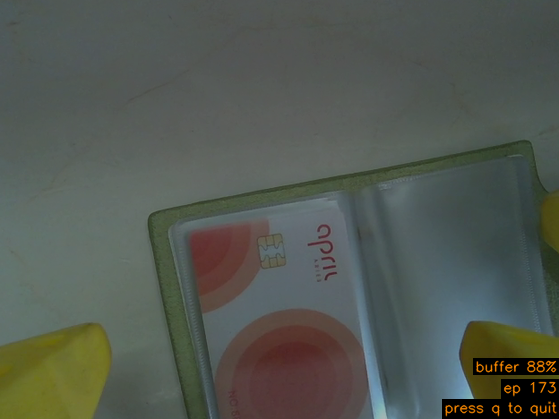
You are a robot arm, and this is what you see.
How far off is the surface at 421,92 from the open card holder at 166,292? 12.7 centimeters
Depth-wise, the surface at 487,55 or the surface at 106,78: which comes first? the surface at 106,78
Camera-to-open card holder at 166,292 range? 12.6 centimeters
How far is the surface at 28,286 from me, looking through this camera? 12.1 centimeters
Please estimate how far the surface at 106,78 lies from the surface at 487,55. 15.3 centimeters
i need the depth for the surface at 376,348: 13.2 centimeters
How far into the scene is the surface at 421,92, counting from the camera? 14.3 centimeters
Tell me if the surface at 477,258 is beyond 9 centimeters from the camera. yes
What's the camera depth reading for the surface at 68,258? 12.3 centimeters
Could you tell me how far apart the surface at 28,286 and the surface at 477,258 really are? 17.1 centimeters
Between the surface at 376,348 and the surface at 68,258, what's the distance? 11.7 centimeters
